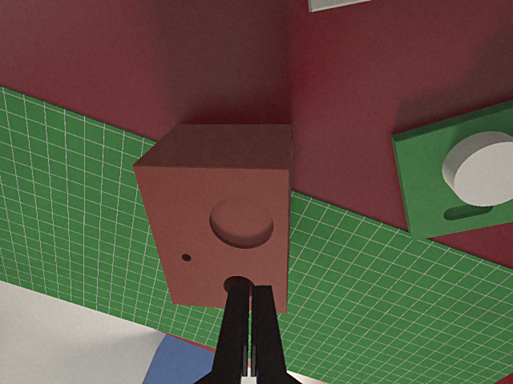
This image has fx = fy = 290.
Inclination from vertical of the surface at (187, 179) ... 90°
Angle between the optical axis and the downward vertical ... 32°
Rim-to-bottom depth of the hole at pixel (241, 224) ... 0.3 centimetres
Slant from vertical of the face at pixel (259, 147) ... 0°
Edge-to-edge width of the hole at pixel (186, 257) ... 0.6 centimetres
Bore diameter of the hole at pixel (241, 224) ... 3.3 centimetres
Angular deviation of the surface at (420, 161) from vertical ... 90°
